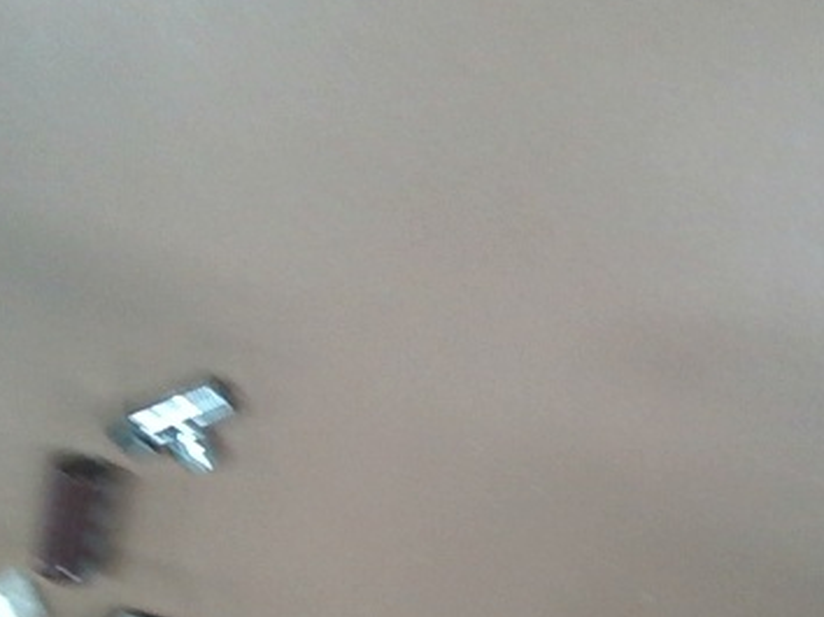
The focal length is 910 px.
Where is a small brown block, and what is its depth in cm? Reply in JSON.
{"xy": [75, 515], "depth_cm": 45.1}
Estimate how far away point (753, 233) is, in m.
0.435
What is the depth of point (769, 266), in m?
0.440
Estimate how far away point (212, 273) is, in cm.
43.7
